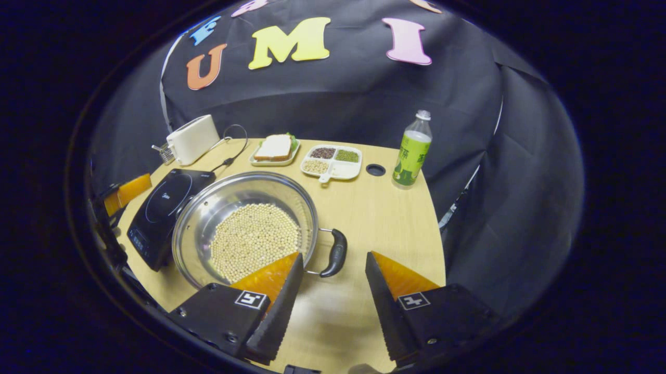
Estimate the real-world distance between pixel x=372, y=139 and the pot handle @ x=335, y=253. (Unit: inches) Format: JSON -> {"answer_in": 23.2}
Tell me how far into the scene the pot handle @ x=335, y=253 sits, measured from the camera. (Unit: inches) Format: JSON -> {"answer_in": 7.7}
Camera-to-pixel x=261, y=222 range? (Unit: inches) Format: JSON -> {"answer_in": 12.3}
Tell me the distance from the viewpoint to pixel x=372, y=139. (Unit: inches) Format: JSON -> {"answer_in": 25.9}
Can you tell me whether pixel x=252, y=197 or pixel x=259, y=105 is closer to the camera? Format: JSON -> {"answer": "pixel x=252, y=197"}
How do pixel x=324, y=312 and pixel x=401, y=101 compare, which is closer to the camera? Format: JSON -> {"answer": "pixel x=324, y=312"}
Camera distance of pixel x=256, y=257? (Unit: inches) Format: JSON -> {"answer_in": 9.8}
